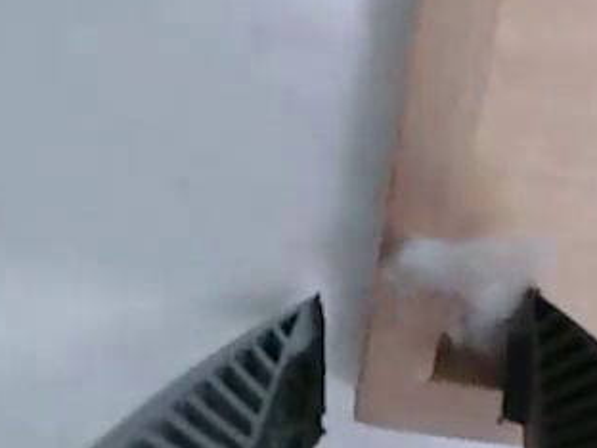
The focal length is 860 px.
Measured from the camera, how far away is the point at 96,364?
12.5 centimetres

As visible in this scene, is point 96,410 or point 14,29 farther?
point 96,410

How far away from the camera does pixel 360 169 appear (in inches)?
4.35

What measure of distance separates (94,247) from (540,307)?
2.37 inches

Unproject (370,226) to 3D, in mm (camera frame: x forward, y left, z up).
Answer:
(114, -9, 0)

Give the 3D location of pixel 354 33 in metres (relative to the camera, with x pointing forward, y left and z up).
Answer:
(0.104, -0.007, 0.023)

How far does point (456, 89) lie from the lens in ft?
0.35

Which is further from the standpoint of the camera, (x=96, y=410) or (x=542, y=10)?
(x=96, y=410)

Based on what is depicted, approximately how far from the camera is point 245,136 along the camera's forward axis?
0.11 metres

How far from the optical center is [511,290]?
12.0cm

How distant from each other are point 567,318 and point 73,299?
67 mm

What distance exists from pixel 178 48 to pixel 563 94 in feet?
0.16

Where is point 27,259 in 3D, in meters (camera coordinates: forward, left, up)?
(0.120, 0.036, -0.005)

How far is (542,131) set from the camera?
0.11 meters

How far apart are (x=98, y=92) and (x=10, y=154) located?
1.5 centimetres

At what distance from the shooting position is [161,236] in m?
0.12

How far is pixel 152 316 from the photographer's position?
0.12 m

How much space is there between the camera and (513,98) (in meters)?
0.11

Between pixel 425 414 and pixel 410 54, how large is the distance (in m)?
0.05

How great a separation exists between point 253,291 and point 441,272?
2.6 cm
